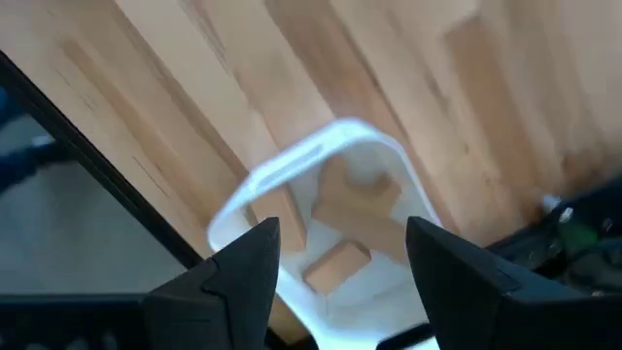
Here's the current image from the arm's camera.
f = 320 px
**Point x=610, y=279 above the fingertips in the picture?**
No.

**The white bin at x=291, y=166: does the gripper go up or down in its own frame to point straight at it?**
Down.

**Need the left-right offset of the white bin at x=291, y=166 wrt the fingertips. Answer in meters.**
Left 0.032 meters.

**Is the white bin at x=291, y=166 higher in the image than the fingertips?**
Yes.

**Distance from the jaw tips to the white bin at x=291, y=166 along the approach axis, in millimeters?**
145 millimeters.

